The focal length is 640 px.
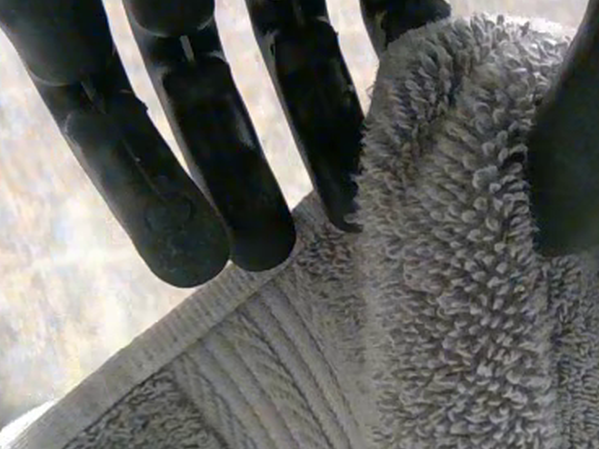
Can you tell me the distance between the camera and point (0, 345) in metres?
0.64

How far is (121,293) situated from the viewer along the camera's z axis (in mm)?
648

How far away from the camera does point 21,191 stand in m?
0.62

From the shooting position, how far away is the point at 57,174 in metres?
0.63

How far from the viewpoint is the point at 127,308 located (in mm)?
651
